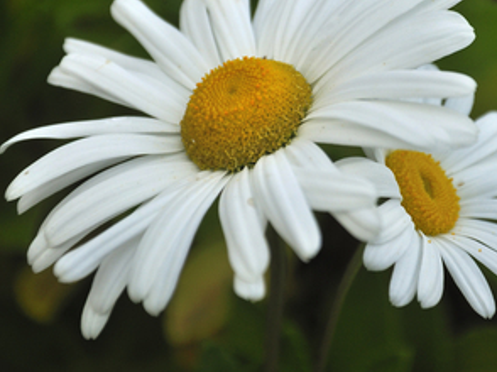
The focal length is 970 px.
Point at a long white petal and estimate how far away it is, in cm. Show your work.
Location: (88, 156)
Opposite edges: (9, 185), (180, 137)
Span in pixels = √((180 − 9)² + (185 − 137)²) = 178 px
True span ≈ 2.5 cm
Distance from the camera = focal length × true span / span in pixels = 970 × 2.5 / 178 = 13.6 cm
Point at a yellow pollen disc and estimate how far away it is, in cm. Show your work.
Location: (244, 112)
Opposite edges: (186, 151), (301, 75)
Span in pixels = √((301 − 186)² + (151 − 75)²) = 138 px
True span ≈ 2.0 cm
Distance from the camera = focal length × true span / span in pixels = 970 × 2.0 / 138 = 14.1 cm
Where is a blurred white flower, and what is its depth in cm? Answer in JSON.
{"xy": [457, 218], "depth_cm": 14.4}
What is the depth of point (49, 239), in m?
0.13
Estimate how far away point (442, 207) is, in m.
0.14
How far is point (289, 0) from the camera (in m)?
0.15
